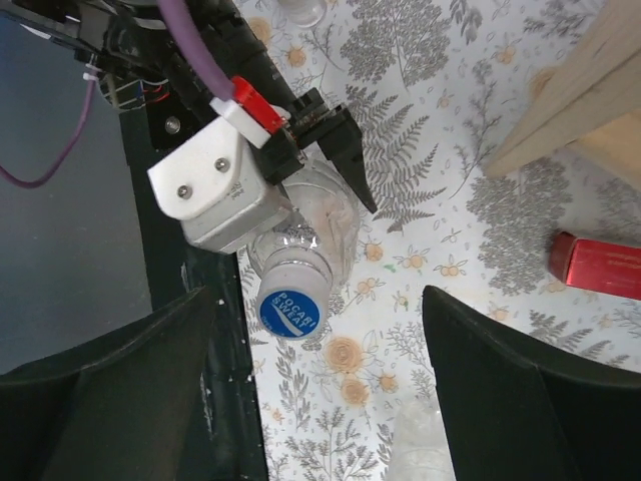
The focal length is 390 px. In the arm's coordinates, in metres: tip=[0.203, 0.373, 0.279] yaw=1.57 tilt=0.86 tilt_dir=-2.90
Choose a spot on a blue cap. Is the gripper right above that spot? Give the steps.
Blue cap: at (288, 308)
Spot straight below the gripper: (323, 291)
Gap right in the image: about -0.013 m
Gap up in the image: about -0.006 m
Image right, in the arm's axes = (cos(yaw), sin(yaw)) = (cos(1.57), sin(1.57)) = (0.001, 1.000)
Image up, in the arm's axes = (-sin(yaw), cos(yaw)) = (-1.000, 0.001)
Move = gap right * image right + gap up * image up = -0.013 * (0.001, 1.000) + (-0.006) * (-1.000, 0.001) = (0.006, -0.013) m
Target = tip + move = (0.203, 0.373) + (0.006, -0.013) = (0.209, 0.360) m
Length of the move = sqrt(0.006^2 + (-0.013)^2) = 0.014 m
Lined up (within 0.02 m)? 0.014 < 0.02, so yes
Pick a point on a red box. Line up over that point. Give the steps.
Red box: at (597, 266)
Spot straight below the gripper: (323, 291)
Gap right in the image: about 0.171 m
Gap up in the image: about -0.004 m
Image right, in the arm's axes = (cos(yaw), sin(yaw)) = (cos(1.57), sin(1.57)) = (0.001, 1.000)
Image up, in the arm's axes = (-sin(yaw), cos(yaw)) = (-1.000, 0.001)
Move = gap right * image right + gap up * image up = 0.171 * (0.001, 1.000) + (-0.004) * (-1.000, 0.001) = (0.004, 0.171) m
Target = tip + move = (0.203, 0.373) + (0.004, 0.171) = (0.207, 0.544) m
Length of the move = sqrt(0.004^2 + 0.171^2) = 0.171 m
Lined up before moving (within 0.02 m)? 0.171 >= 0.02, so no
